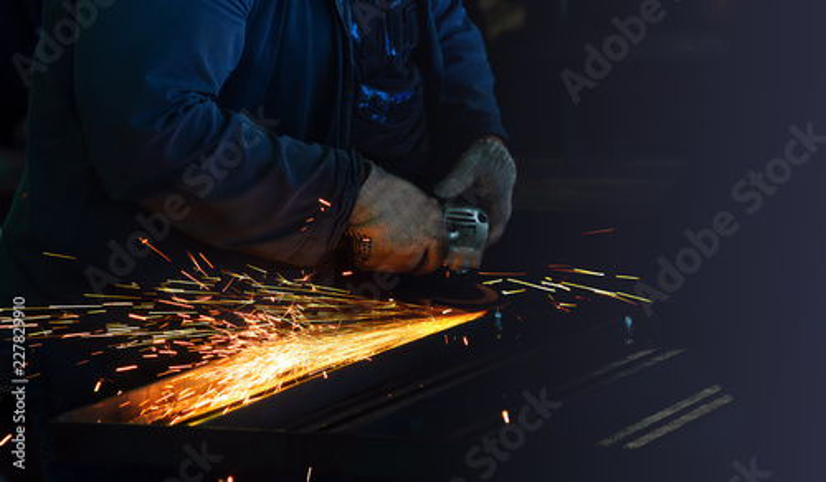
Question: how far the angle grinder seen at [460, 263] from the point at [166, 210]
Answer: ~0.34 m.

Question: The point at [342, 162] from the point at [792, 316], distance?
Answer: ~0.61 m.

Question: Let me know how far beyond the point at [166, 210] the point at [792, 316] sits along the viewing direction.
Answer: ~0.25 m.

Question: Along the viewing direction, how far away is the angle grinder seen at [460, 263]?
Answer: ~1.34 m.

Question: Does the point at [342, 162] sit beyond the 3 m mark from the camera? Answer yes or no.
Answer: No.

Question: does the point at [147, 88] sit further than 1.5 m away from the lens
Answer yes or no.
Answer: No.

